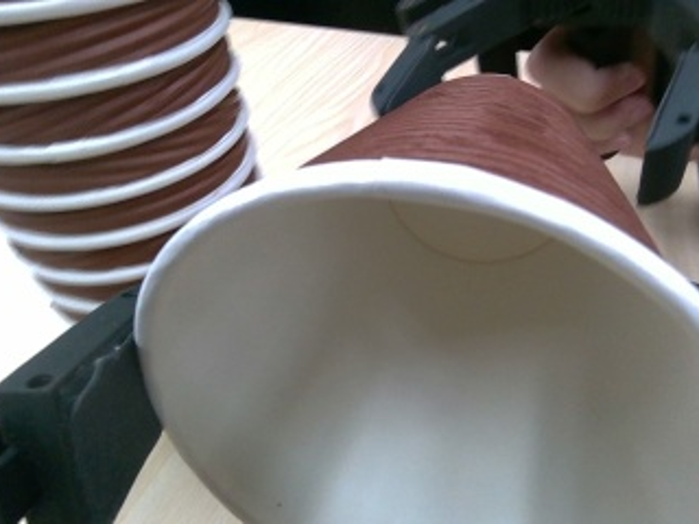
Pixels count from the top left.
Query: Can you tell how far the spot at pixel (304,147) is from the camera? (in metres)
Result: about 0.340 m
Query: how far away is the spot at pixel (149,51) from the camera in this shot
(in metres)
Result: about 0.116 m
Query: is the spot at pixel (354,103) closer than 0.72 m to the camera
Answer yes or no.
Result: yes
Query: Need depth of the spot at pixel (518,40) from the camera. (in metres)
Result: about 0.186 m
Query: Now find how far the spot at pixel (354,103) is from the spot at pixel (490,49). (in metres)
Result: about 0.222 m
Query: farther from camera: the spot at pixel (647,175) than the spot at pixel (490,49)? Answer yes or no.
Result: no
